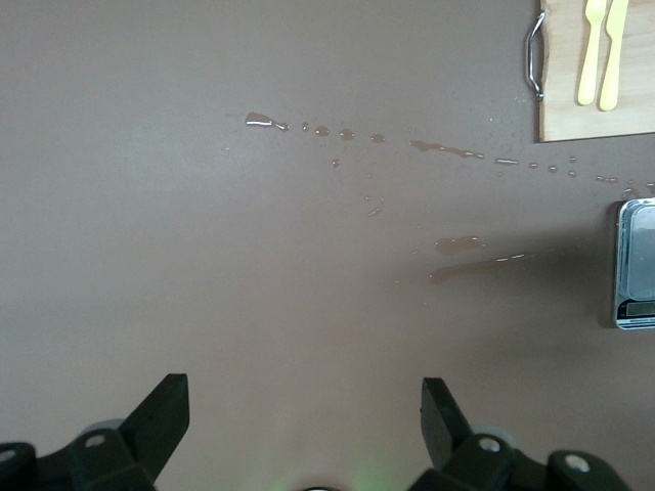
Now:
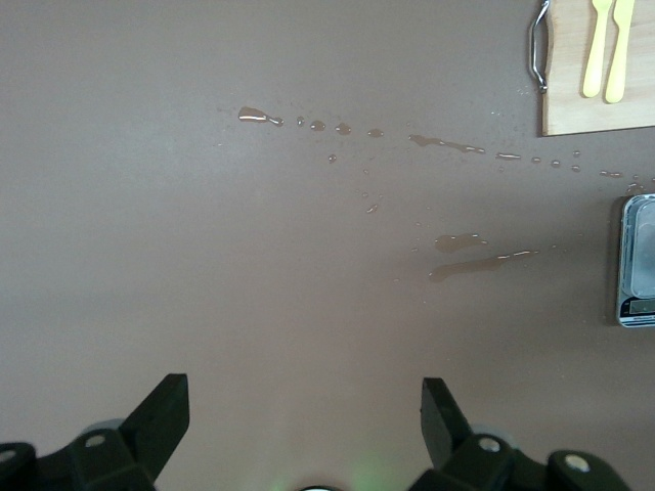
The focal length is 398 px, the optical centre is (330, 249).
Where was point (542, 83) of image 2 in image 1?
[539, 91]
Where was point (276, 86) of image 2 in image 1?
[282, 93]
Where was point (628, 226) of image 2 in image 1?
[624, 230]
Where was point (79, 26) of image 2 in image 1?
[94, 34]
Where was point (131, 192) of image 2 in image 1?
[140, 194]
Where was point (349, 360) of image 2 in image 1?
[351, 361]
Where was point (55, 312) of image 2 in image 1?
[63, 311]
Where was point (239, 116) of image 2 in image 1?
[247, 121]
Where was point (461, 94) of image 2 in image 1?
[460, 101]
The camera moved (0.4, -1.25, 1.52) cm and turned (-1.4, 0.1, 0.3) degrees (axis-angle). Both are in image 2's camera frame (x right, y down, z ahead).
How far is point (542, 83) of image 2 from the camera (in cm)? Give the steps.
Same point in image 1: (539, 91)
Lens distortion: small
Corrected for the turn = (539, 91) rotated by (1.4, -0.1, -0.3) degrees = (539, 79)
Shift in y = 79 - 83 = -4 px, too small to triangulate
Depth ≈ 54.1 cm
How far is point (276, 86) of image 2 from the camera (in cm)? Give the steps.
Same point in image 1: (282, 93)
Lens distortion: small
Corrected for the turn = (282, 93) rotated by (1.4, -0.1, -0.3) degrees = (280, 82)
Shift in x = 280 - 276 = 4 px, too small to triangulate
Depth ≈ 55.7 cm
